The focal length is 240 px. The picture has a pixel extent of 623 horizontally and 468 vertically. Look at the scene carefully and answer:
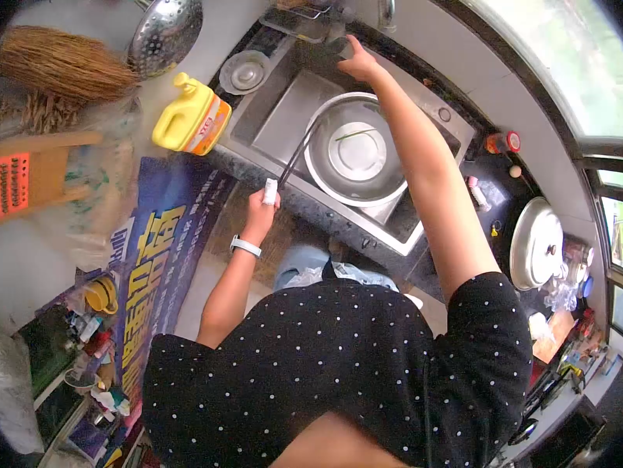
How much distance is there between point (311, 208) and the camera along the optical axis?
1.967 ft

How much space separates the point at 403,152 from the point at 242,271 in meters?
0.337

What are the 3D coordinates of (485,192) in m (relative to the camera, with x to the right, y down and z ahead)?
(0.536, -0.127, 0.583)

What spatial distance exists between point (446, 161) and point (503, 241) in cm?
60.0

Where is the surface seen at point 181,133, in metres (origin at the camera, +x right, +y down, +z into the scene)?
(-0.245, -0.188, 0.374)

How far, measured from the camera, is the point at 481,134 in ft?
1.763

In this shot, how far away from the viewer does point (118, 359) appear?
2.004 feet

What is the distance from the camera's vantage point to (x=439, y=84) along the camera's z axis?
0.495m

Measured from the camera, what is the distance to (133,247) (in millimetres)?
543

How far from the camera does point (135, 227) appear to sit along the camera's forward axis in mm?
517

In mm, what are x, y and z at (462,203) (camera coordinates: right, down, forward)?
(172, -35, 232)

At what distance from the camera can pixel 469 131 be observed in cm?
54.0

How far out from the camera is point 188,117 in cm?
36.9

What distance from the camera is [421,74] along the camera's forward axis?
0.499 metres
